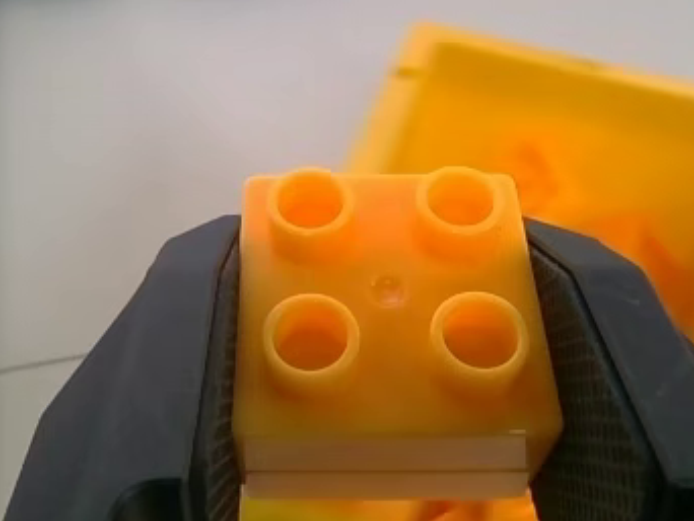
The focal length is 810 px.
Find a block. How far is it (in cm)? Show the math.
Pixel: (388, 333)
Endpoints: (397, 175), (397, 499)
Apparent span = 499 - 175 = 324 px
Physical span: about 3.6 cm
Depth = focal length * physical span / apparent span = 810 * 3.6 / 324 = 9.0 cm
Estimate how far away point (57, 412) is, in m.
0.07
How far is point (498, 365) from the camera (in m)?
0.08
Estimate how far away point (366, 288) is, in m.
0.09
